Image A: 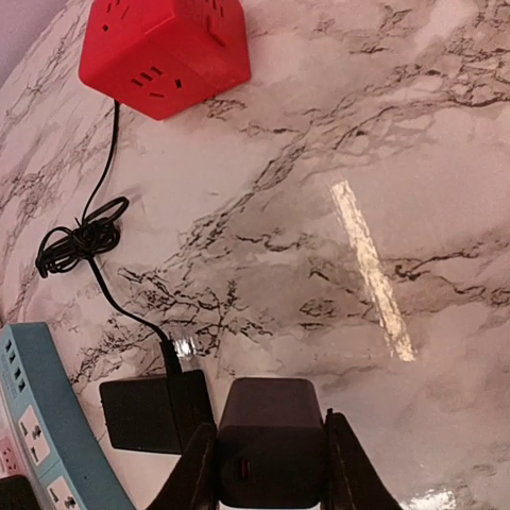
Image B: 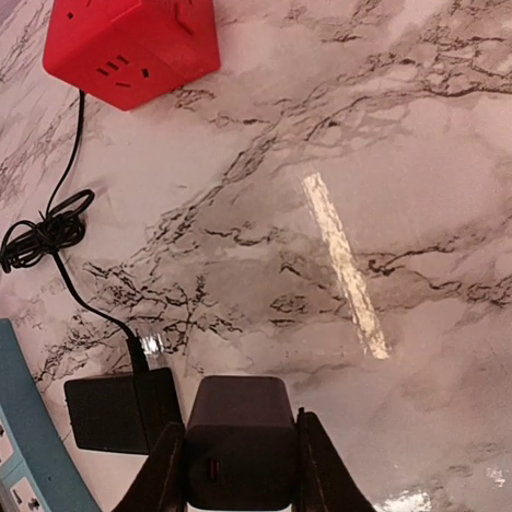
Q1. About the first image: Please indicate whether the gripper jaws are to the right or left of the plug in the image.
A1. Right.

